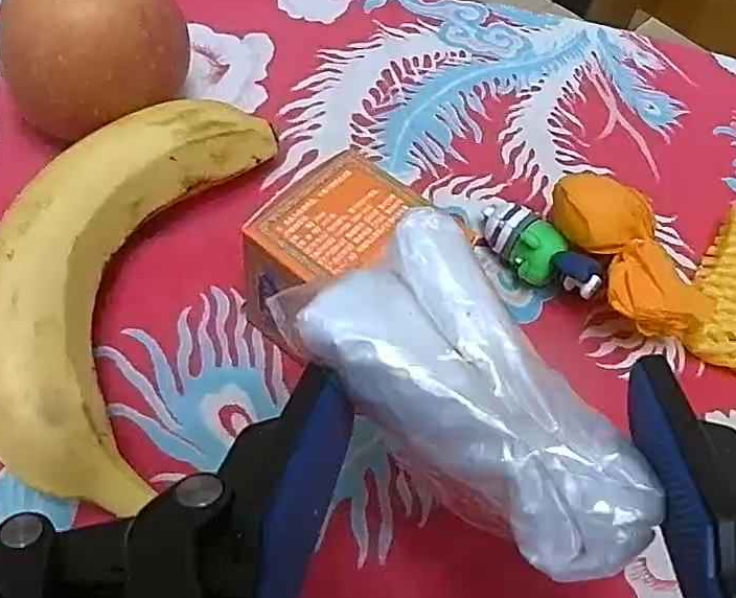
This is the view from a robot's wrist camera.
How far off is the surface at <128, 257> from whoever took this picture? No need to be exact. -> 8 inches.
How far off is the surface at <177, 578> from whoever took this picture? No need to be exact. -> 3 inches.
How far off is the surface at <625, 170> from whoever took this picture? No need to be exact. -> 10 inches.
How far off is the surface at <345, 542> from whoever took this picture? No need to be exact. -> 7 inches.
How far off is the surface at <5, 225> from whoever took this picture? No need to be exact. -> 6 inches.
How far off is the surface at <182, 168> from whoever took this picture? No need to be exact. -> 8 inches.
